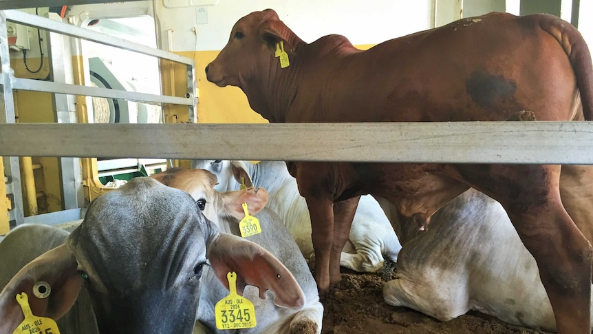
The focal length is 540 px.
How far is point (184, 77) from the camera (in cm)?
284.5
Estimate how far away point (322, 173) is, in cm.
152.2
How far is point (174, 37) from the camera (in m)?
2.849
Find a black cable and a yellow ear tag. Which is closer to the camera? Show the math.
Black cable: at (40, 51), depth ≈ 278.7 cm
Yellow ear tag: at (234, 309), depth ≈ 115.2 cm
Depths: 115.2 < 278.7
Closer: yellow ear tag
